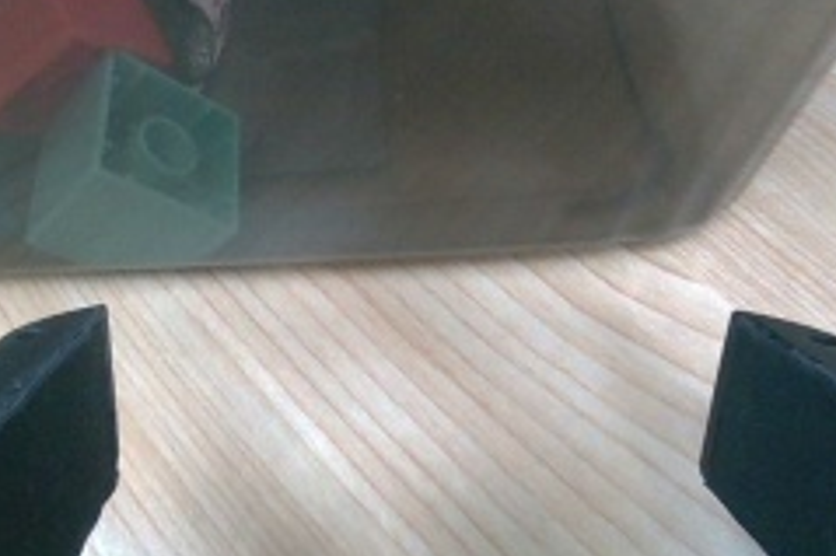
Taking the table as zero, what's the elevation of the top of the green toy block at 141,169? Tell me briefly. Its top is 5.4 cm up.
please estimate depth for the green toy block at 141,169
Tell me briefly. It's about 13.1 cm away.
